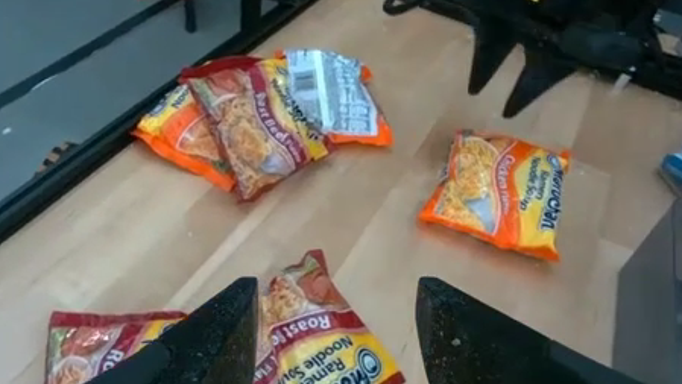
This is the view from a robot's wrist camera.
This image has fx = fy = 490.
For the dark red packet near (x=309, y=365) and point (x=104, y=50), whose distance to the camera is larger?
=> point (x=104, y=50)
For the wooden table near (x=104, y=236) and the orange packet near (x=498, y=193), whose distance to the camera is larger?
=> orange packet
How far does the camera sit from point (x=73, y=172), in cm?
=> 41.2
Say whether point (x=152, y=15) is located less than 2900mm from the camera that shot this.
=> Yes
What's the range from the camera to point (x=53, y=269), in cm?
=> 36.2
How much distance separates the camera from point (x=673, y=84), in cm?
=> 67.5
